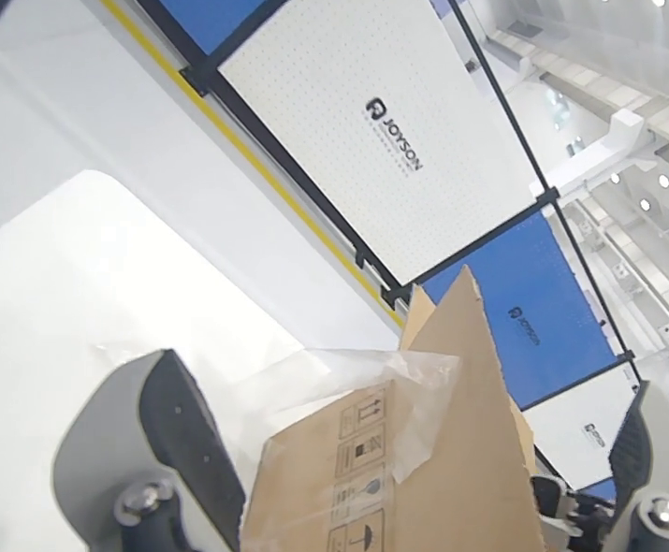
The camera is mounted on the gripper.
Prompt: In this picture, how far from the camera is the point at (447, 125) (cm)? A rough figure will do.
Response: 230

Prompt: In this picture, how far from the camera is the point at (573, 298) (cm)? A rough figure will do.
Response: 264

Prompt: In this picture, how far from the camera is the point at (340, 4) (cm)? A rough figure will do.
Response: 211

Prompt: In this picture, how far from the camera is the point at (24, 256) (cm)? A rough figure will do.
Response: 38

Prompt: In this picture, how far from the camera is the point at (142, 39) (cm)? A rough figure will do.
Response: 215

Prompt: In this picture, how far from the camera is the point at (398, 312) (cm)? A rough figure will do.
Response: 282

